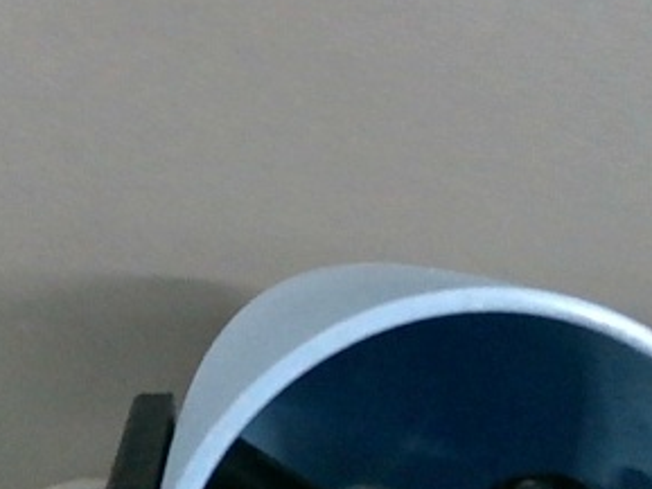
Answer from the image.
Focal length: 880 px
Q: What is the depth value of the cup seen at (510, 393) (cm)? Leave out the unit.
A: 18.6
Q: Find the distance between the spot at (501, 424) and the camera. Give it in cm. Leave out the unit.
A: 18.9
Q: What is the distance between the camera and the spot at (470, 460) (cm)? Leave out the unit.
A: 19.7
Q: What distance is the spot at (77, 409) from the camera at (cm)? Leave out the unit.
A: 23.5
Q: What distance separates the spot at (231, 296) from the camera (cm)? Leave out the unit.
A: 23.8
Q: Depth estimate for the spot at (598, 79), please. Give it in cm. Leave out the unit.
A: 24.9
